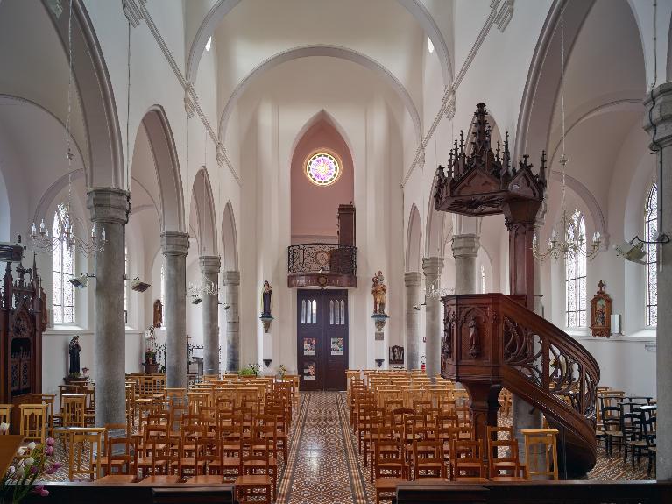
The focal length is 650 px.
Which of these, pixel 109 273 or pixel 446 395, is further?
pixel 446 395

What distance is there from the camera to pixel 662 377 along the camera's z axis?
6.46 m

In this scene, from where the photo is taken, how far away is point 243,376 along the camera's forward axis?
20.0 metres

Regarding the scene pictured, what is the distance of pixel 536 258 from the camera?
10.8 meters

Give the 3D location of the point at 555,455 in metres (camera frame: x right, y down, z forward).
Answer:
(2.61, 2.42, 7.76)

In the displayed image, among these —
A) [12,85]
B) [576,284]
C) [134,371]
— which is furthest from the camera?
[134,371]

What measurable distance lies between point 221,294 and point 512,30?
66.4 ft

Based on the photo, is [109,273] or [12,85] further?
[12,85]

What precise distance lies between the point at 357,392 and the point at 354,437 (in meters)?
1.75

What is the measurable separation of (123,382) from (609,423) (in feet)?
30.3

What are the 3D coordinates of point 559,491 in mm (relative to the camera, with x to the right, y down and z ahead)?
(1687, 1806, 4919)

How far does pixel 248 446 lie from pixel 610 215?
12.6 metres

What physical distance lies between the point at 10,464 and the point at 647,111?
21.4 feet

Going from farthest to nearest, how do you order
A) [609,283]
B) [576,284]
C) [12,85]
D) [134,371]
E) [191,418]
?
[134,371]
[576,284]
[609,283]
[12,85]
[191,418]

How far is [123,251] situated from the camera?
1164cm

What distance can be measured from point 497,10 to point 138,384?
12.1 metres

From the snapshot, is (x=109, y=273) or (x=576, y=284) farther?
(x=576, y=284)

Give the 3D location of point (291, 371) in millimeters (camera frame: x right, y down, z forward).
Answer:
(-1812, 4832, 26405)

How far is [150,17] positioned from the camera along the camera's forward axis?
13.4 metres

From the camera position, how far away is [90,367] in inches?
837

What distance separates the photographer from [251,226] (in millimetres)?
26920

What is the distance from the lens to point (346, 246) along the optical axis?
86.7 ft

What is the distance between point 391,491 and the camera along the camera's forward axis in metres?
8.27
